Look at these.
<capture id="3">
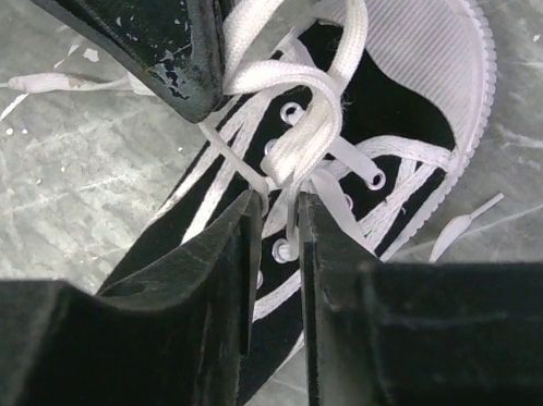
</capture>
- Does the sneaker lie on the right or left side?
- right
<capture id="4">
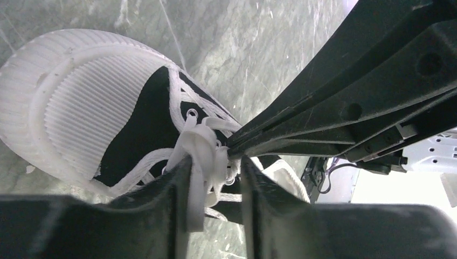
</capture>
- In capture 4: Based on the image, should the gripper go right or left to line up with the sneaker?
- left
